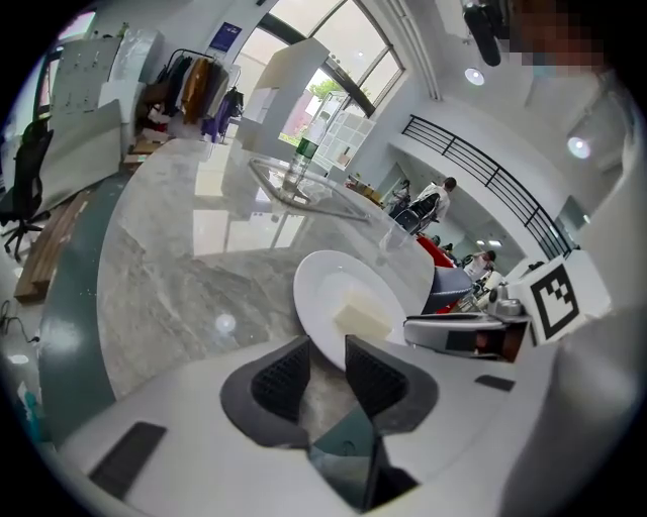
Depth estimate for the surface at [202, 207], please. Answer in cm. Digits only.
14.5
From the camera, how far is the surface at [347, 140] (cm)? Digits only.
262.9
How far into the scene is the surface at [414, 127], counting from the camera (cm)? Digits only.
348.3
What is the depth value of the surface at [315, 302] (cm)? Digits only.
13.5
Would you say the surface at [411, 309] lies more than 40 cm from where the camera is? Reply YES or NO.
NO
Compare the surface at [256, 240] with the surface at [268, 336]: which one is closer to the camera?
surface at [268, 336]
